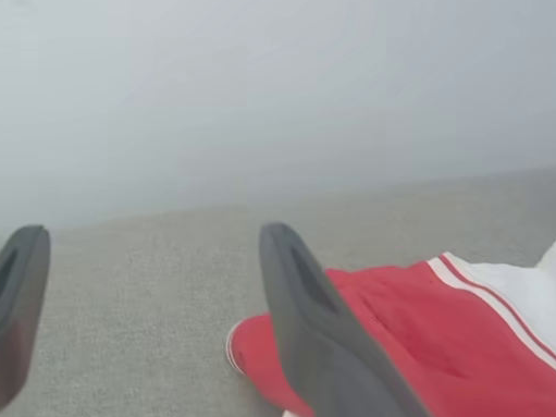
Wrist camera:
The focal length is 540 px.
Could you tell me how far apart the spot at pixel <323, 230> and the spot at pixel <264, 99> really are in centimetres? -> 23.8 centimeters.
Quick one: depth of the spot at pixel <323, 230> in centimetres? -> 43.8 centimeters.
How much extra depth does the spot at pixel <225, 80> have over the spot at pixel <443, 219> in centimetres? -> 13.5 centimeters.
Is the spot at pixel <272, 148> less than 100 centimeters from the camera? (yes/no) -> Yes.
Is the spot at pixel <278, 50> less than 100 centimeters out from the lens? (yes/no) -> Yes.
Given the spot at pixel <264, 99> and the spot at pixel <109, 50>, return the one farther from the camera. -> The spot at pixel <264, 99>.
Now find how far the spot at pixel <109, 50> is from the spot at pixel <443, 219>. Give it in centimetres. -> 36.2 centimeters.
